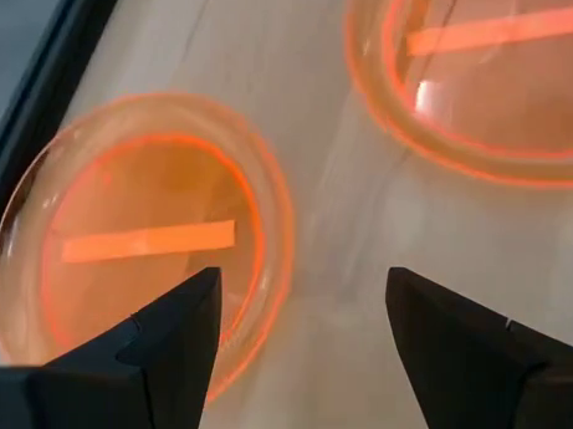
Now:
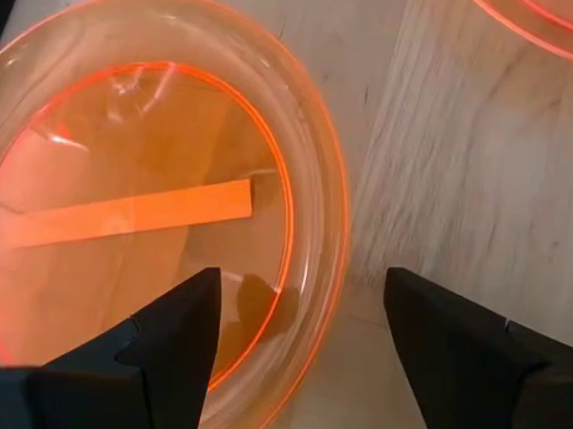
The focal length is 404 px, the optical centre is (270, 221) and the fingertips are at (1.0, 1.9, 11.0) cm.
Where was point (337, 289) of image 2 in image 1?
[283, 299]
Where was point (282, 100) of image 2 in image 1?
[255, 168]
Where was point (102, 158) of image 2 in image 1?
[132, 200]
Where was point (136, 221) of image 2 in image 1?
[153, 246]
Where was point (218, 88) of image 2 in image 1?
[214, 157]
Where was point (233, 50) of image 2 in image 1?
[224, 134]
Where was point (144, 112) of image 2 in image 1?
[164, 169]
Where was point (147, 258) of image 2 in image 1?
[159, 273]
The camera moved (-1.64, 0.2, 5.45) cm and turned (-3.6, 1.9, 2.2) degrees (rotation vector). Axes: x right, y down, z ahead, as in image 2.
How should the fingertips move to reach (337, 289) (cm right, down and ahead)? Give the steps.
Match in image 1: (283, 299)
Lens distortion: small
Corrected for the turn = (283, 299) rotated by (3.6, -1.9, -2.2) degrees = (272, 273)
Shift in x = 272 − 337 = -65 px
Pixels from centre = 272 − 270 = 2 px
Depth = (focal length × move right − pixels from centre × move ahead) / shift = (404 × (-1.64) − 2 × 5.45) / (-65) = (-662.56 − 10.9) / (-65) = -673.46 / (-65) = 10.4 cm
Right of the camera = (x − centre x) × depth / focal length = (337 − 270) × 10.4 / 404 = 1.7 cm
Down from the camera = (y − centre y) × depth / focal length = (289 − 221) × 10.4 / 404 = 1.8 cm
From the fingertips = (right, down, depth) − fingertips = (1.7, 1.8, 10.4) − (1.0, 1.9, 11.0) = (0.7, -0.1, -0.6) cm
If I closed now, would that point be between the fingertips? yes
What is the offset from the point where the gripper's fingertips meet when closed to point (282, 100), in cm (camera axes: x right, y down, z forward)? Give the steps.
Match in image 1: (255, 168)
Lens distortion: small
Corrected for the turn = (255, 168) rotated by (3.6, -1.9, -2.2) degrees = (239, 143)
Shift in x = 239 − 282 = -43 px
Pixels from centre = 239 − 270 = -31 px
Depth = (focal length × move right − pixels from centre × move ahead) / shift = (404 × (-1.64) − (-31) × 5.45) / (-43) = (-662.56 − (-168.95)) / (-43) = -493.61 / (-43) = 11.5 cm
Right of the camera = (x − centre x) × depth / focal length = (282 − 270) × 11.5 / 404 = 0.3 cm
Down from the camera = (y − centre y) × depth / focal length = (100 − 221) × 11.5 / 404 = -3.4 cm
From the fingertips = (right, down, depth) − fingertips = (0.3, -3.4, 11.5) − (1.0, 1.9, 11.0) = (-0.7, -5.3, 0.5) cm
If I closed now, would that point be between the fingertips? no
